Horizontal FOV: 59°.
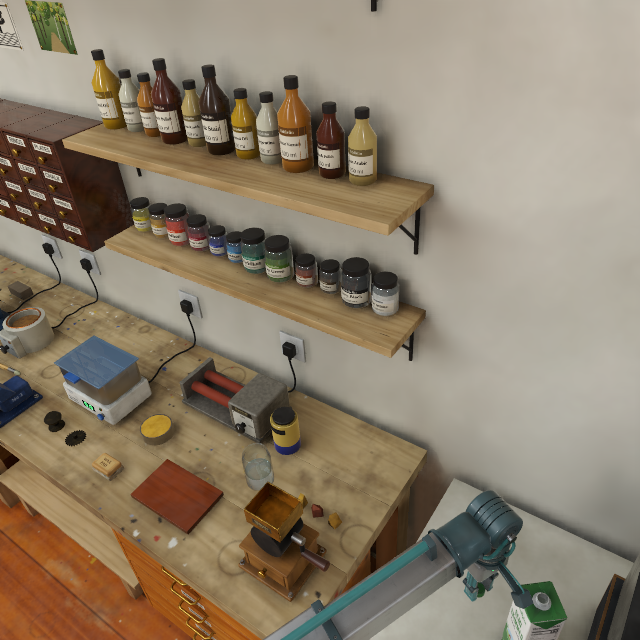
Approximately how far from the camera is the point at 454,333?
4.136 ft

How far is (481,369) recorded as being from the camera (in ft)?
4.175

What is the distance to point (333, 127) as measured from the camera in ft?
3.529

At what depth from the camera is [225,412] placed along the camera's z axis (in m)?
1.635

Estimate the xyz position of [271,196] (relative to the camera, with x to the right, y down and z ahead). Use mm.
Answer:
(-93, -238, 1097)

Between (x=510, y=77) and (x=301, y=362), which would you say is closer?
(x=510, y=77)

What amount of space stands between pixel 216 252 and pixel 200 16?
0.549 m

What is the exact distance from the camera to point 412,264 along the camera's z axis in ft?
4.011

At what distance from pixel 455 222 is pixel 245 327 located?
818mm

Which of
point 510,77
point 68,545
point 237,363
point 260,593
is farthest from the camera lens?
point 68,545

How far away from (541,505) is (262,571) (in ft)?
2.289

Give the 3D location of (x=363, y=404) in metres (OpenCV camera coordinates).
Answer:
(0.122, 0.237, 1.596)

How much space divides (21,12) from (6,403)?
108.5 cm

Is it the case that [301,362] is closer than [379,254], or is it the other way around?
[379,254]

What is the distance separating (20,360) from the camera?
1.905m

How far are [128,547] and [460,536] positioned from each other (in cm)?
119.3

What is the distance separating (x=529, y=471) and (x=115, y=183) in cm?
136.2

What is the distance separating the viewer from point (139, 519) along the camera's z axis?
1.398 metres

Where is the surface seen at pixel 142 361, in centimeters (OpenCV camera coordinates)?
(-58.1, 13.6, 186.3)

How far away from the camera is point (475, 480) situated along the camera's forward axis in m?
1.495

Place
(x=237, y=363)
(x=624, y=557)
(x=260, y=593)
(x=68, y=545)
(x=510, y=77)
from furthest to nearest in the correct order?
(x=68, y=545) > (x=237, y=363) > (x=624, y=557) > (x=260, y=593) > (x=510, y=77)

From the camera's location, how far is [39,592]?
216.2cm

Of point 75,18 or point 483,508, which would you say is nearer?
point 483,508
